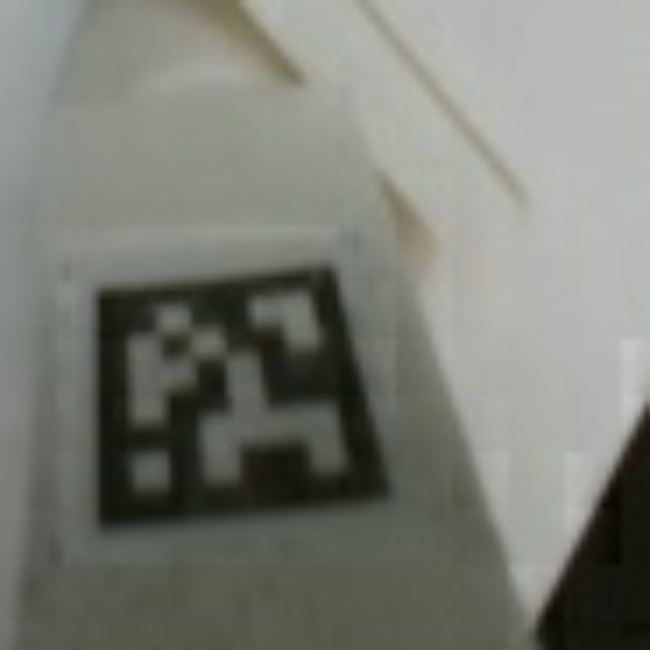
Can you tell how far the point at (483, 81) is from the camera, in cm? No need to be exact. I'd say 12 centimetres.
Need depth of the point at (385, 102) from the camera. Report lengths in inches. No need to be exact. It's about 5 inches away.
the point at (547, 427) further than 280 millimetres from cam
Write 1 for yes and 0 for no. 0
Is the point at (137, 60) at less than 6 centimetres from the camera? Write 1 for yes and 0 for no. 0
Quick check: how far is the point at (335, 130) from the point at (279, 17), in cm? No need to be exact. They're about 1 centimetre apart.
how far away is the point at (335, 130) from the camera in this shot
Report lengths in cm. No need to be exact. It's roughly 11 centimetres from the lens.
